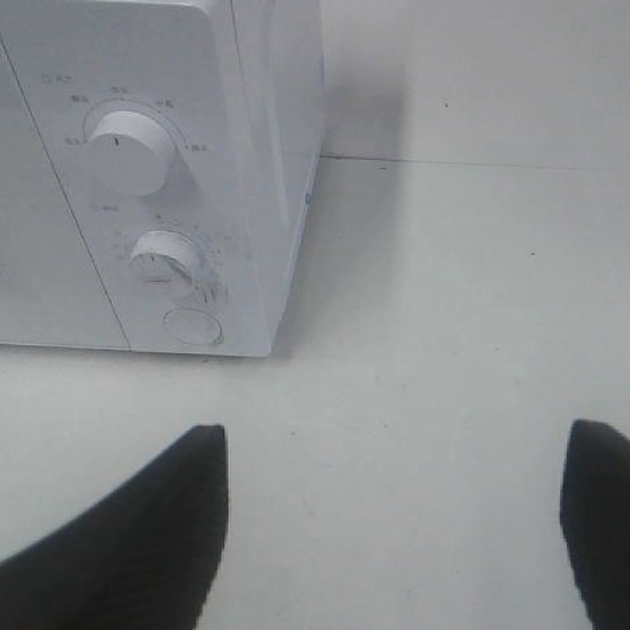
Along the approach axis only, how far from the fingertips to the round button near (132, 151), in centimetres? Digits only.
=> 21.1
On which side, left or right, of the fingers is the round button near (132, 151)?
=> left
